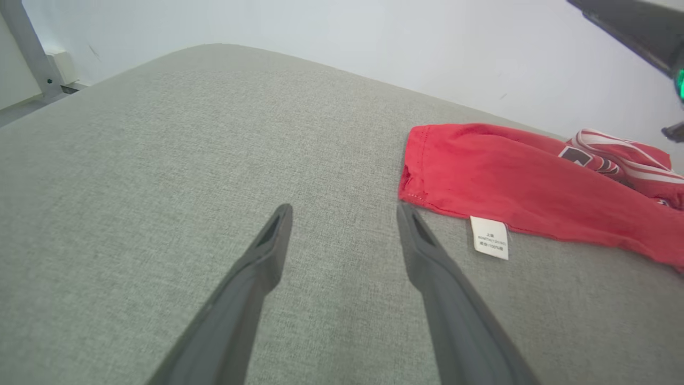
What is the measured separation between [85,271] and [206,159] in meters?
0.103

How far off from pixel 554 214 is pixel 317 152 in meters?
0.219

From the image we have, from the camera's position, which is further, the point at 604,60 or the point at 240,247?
the point at 604,60

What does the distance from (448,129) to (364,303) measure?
0.199 m

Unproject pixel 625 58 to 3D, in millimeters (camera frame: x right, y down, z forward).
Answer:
(582, -299, 492)

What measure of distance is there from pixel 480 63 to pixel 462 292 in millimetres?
634

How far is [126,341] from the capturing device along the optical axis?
0.401 ft

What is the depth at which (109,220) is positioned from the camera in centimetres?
15.5

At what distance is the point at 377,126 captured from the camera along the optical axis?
0.277 metres

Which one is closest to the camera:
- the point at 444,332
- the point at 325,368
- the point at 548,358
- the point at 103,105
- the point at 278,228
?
the point at 444,332

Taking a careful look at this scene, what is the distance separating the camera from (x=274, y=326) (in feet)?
0.454

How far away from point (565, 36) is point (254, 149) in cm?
65.5

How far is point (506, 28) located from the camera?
1.635 ft

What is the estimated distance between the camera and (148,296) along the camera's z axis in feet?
0.445

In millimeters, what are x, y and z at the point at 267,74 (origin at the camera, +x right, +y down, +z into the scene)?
(-98, -165, 327)

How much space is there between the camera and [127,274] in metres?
0.140

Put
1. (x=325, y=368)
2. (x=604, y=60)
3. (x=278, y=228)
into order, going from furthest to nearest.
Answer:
(x=604, y=60) → (x=325, y=368) → (x=278, y=228)

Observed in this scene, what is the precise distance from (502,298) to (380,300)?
0.282 ft

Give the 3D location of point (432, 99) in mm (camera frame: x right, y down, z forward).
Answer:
(137, -160, 396)

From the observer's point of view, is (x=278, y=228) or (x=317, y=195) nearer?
(x=278, y=228)

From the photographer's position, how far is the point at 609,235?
218mm

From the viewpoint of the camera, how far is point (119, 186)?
171 mm

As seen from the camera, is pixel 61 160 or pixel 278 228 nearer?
pixel 278 228
